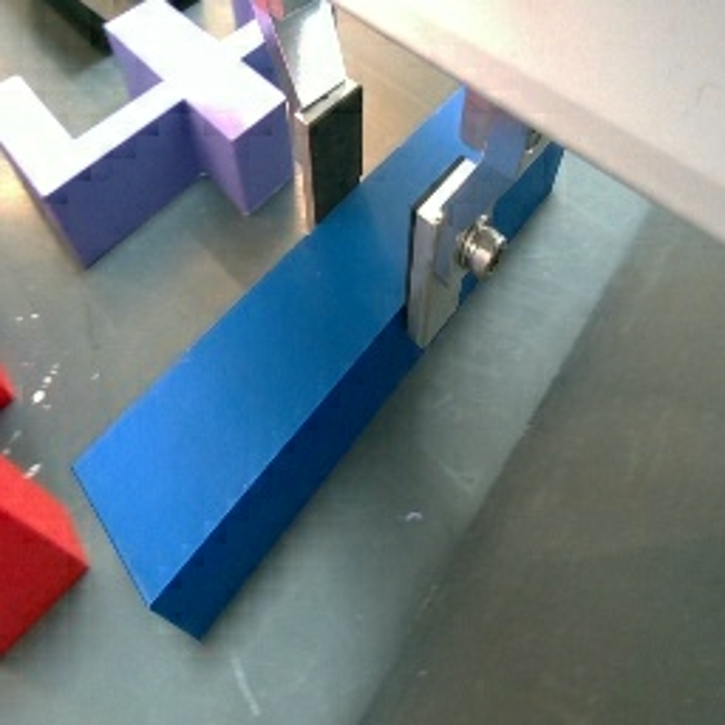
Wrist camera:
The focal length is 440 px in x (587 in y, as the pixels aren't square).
1. The surface at (199,344): how much farther than the surface at (162,528)? [inches] Digits only.
0.9
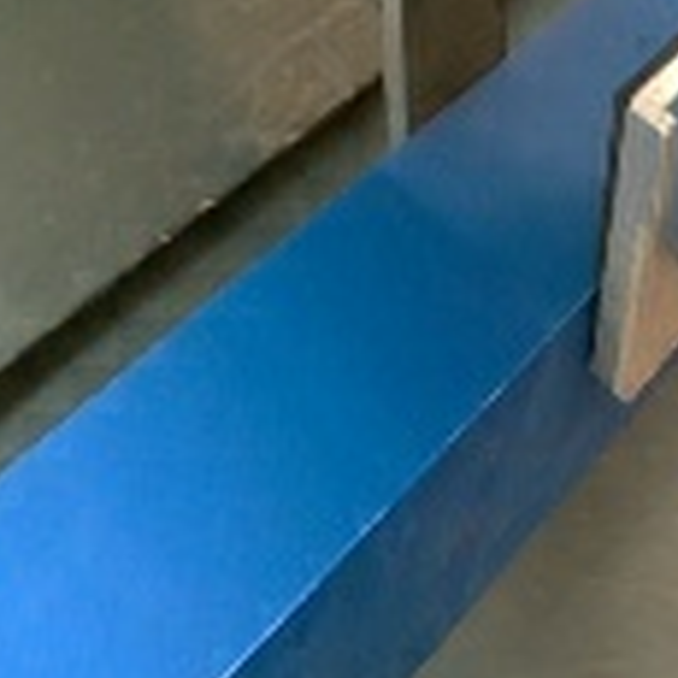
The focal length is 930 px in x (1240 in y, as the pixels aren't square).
2. The surface at (26,14): how much farther than the surface at (433,415)? [inches] Digits only.
2.1
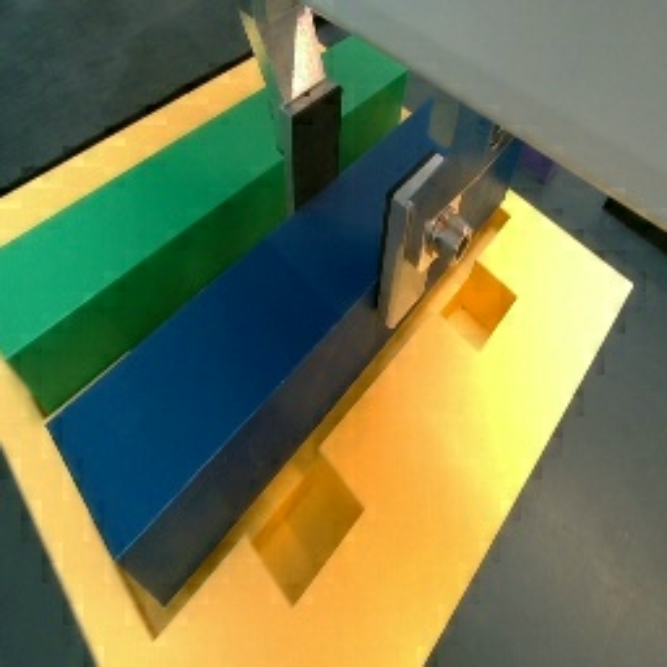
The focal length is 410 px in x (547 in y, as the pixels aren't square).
3. The surface at (522,264): how much farther than the surface at (118,600)? [inches] Digits only.
2.8
